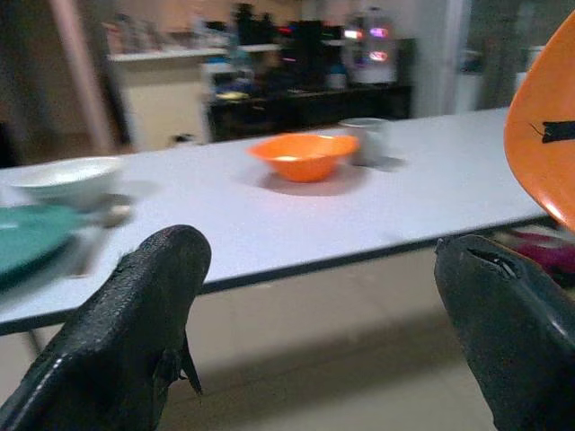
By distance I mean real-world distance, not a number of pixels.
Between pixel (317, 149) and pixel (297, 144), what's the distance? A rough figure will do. I get 4 centimetres.
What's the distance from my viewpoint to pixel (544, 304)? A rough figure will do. Approximately 6 centimetres.
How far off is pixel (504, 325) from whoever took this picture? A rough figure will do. Roughly 7 centimetres from the viewpoint.
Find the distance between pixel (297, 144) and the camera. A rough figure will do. Estimated at 71 centimetres.
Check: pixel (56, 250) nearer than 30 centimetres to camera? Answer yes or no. No
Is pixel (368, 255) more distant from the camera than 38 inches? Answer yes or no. No
